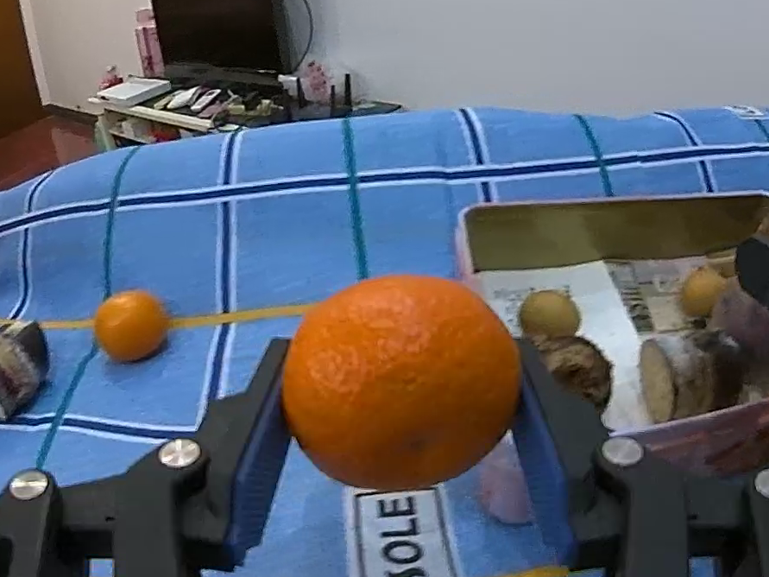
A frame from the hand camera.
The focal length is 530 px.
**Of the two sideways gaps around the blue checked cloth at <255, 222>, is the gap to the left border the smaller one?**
yes

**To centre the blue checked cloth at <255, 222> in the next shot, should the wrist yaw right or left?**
left

